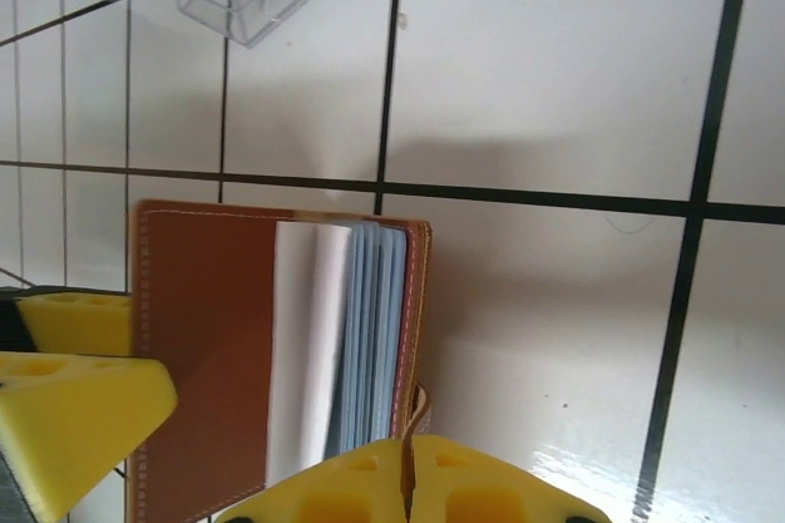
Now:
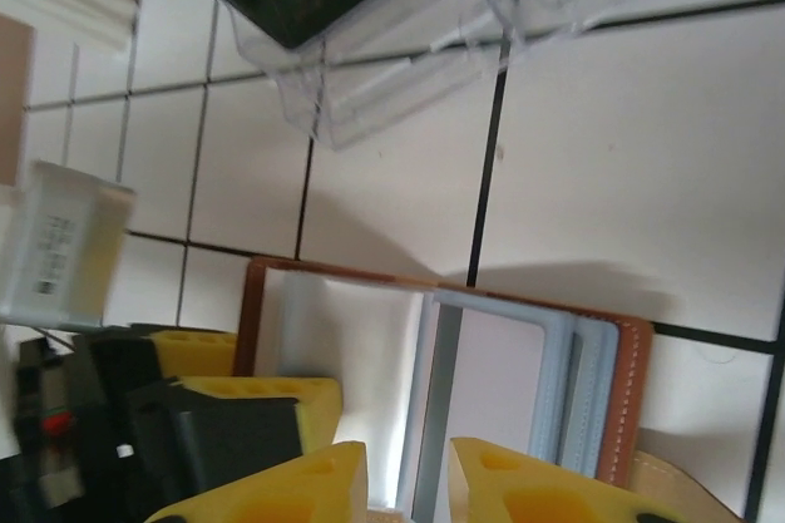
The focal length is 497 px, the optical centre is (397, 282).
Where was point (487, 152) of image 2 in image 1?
[390, 23]
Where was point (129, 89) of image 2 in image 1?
[63, 14]
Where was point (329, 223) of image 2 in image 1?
[247, 129]
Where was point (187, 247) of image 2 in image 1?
[128, 176]
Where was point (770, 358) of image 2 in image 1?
[684, 220]
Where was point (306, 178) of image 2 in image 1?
[224, 84]
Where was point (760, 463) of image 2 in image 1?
[673, 342]
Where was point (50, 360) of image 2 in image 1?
moved
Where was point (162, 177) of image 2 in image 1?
[100, 104]
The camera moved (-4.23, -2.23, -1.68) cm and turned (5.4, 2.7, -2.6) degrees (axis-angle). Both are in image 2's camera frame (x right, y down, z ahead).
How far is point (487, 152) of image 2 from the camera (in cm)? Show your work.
Match in image 1: (390, 23)
Lens distortion: small
Without the rotation = (390, 23) rotated by (-5.4, -2.7, 2.6) degrees = (378, 79)
Shift in x = 378 - 487 = -109 px
Pixels from centre = 378 - 397 = -19 px
Depth = (focal length * move right - pixels from centre * move ahead) / shift = (497 * (-4.23) - (-19) * (-1.68)) / (-109) = (-2102.31 - 31.92) / (-109) = -2134.23 / (-109) = 19.6 cm
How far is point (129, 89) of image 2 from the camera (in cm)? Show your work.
Match in image 1: (63, 14)
Lens distortion: small
Without the rotation = (63, 14) rotated by (-5.4, -2.7, 2.6) degrees = (56, 49)
Shift in x = 56 - 129 = -73 px
Pixels from centre = 56 - 397 = -341 px
Depth = (focal length * move right - pixels from centre * move ahead) / shift = (497 * (-4.23) - (-341) * (-1.68)) / (-73) = (-2102.31 - 572.88) / (-73) = -2675.19 / (-73) = 36.6 cm
